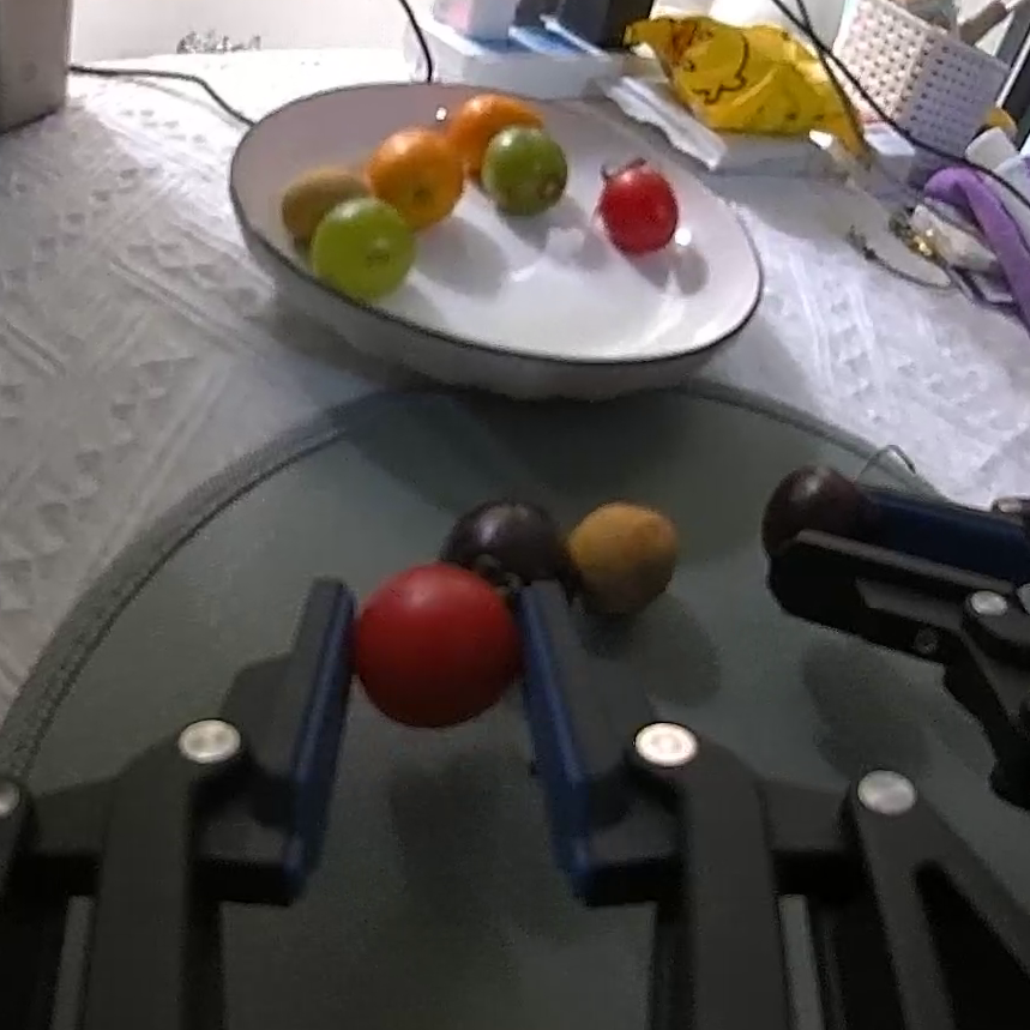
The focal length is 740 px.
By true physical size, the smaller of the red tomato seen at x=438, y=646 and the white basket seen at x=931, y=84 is the red tomato.
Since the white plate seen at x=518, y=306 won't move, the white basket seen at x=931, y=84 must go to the left in the image to meet it.
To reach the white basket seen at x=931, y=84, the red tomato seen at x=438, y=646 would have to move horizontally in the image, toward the right.
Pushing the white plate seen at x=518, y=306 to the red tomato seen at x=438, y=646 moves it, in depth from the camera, closer
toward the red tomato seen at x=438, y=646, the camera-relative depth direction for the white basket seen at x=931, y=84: closer
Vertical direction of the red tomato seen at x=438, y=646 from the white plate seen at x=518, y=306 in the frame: down
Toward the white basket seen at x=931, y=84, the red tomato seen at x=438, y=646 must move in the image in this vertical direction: up.
